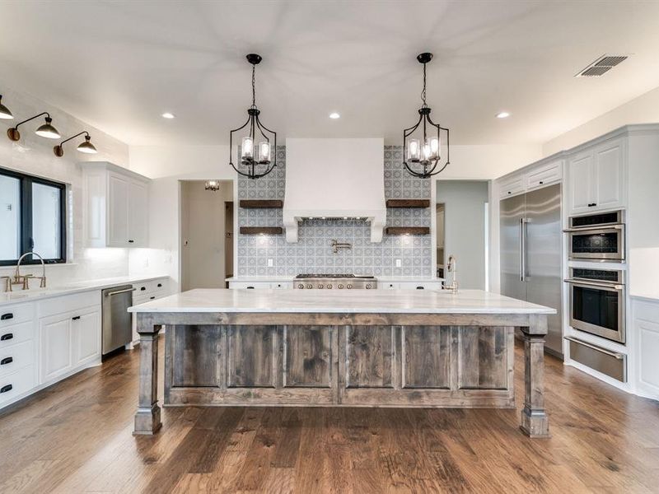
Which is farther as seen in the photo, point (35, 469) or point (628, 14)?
point (628, 14)

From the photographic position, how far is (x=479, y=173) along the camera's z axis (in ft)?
18.1

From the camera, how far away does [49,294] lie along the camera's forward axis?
125 inches

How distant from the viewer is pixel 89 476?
196 centimetres

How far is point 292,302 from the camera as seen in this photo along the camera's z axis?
2539 millimetres

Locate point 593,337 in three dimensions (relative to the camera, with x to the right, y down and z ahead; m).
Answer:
(2.67, 0.92, 3.55)

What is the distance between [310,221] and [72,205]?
3.06 m

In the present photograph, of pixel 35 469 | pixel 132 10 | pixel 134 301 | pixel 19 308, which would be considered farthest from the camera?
pixel 134 301

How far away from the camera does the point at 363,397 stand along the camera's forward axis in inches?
106

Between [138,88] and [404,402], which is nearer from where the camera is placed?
[404,402]

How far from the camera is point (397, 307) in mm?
2371

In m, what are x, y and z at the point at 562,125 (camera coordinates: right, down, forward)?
(3.06, -1.60, 4.63)

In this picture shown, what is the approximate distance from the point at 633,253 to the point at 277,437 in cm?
336

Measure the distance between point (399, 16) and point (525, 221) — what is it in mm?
3250

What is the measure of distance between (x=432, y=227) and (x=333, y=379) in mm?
3442

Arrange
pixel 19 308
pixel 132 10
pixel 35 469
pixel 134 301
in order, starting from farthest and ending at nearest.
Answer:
1. pixel 134 301
2. pixel 19 308
3. pixel 132 10
4. pixel 35 469

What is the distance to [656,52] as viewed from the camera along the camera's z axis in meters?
2.88

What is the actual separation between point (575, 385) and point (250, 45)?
415cm

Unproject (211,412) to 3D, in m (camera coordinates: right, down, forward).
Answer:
(-0.90, 1.27, 2.69)

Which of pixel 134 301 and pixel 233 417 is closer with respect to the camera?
pixel 233 417

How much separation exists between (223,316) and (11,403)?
81.5 inches

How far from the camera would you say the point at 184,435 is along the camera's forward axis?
7.77 ft

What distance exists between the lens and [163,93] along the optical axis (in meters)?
3.64
